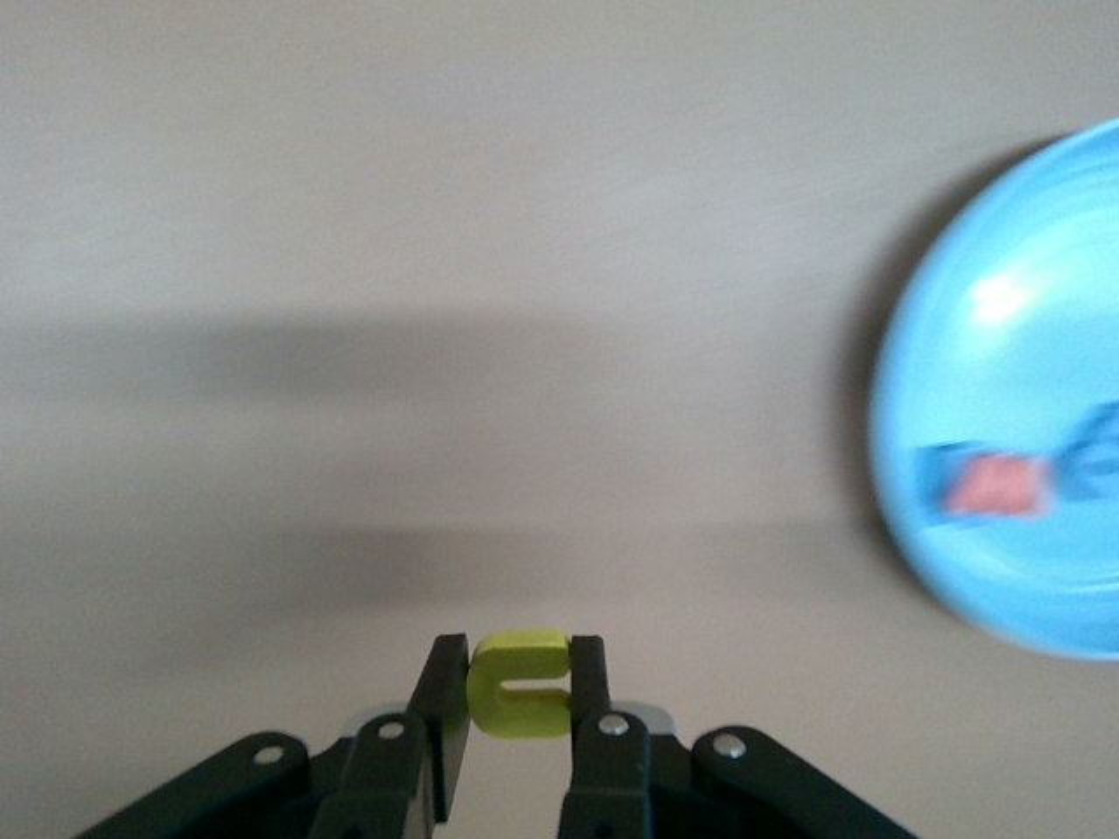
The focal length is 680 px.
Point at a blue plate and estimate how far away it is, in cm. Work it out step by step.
Location: (997, 380)
Edge pixels: (994, 184), (994, 631)
Span in pixels = 631 - 184 = 447 px
Physical span: about 16.2 cm
Depth = focal length * physical span / span in pixels = 680 * 16.2 / 447 = 24.6 cm
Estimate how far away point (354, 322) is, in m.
0.248
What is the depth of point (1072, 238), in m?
0.244
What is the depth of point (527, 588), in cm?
26.9
